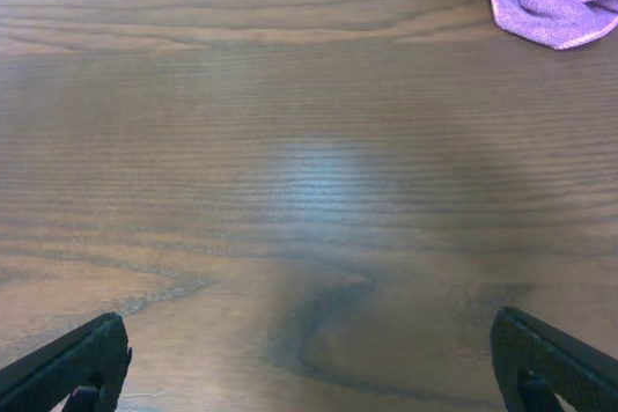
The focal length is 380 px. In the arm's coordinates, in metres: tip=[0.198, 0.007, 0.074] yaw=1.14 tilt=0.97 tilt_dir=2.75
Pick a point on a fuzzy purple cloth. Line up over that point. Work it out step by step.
Fuzzy purple cloth: pixel (563, 22)
Spot straight below the gripper: (311, 376)
Offset right in the picture ≈ 0.177 m
Offset up in the picture ≈ 0.221 m
Picture right, in the arm's axes = (cos(yaw), sin(yaw)) = (cos(1.14), sin(1.14)) = (0.418, 0.909)
Picture up, in the arm's axes = (-sin(yaw), cos(yaw)) = (-0.909, 0.418)
Move = offset right × picture right + offset up × picture up = 0.177 × (0.418, 0.909) + 0.221 × (-0.909, 0.418) = (-0.127, 0.253) m
Target = tip + move = (0.198, 0.007) + (-0.127, 0.253) = (0.071, 0.260) m
Length of the move = √((-0.127)² + 0.253²) = 0.283 m
Lined up before the move (within 0.02 m)? 0.283 ≥ 0.02, so no
